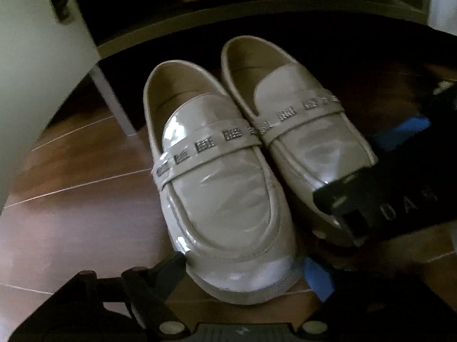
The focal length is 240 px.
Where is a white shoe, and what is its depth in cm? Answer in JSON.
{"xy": [225, 206], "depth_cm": 14.1}
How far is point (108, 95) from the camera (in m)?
0.231
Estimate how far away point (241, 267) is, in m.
0.136
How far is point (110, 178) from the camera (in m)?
0.272
